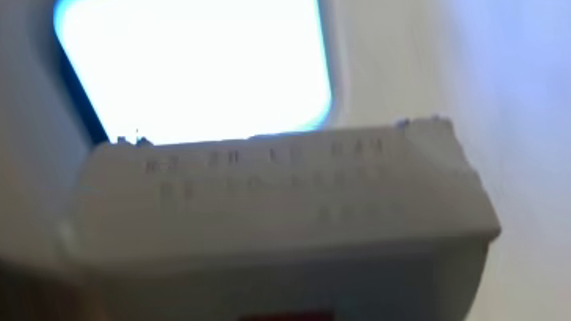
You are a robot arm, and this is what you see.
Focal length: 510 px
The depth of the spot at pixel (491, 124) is 0.187 m.
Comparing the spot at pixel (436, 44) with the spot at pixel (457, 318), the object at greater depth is the spot at pixel (436, 44).
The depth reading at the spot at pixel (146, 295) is 0.056 m.
